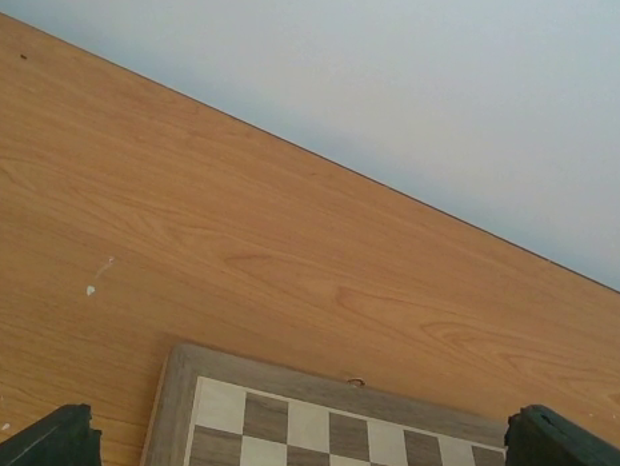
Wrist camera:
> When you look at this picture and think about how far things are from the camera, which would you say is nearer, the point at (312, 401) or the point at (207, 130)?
point at (312, 401)
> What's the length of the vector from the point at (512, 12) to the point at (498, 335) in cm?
32.1
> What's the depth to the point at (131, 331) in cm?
36.0
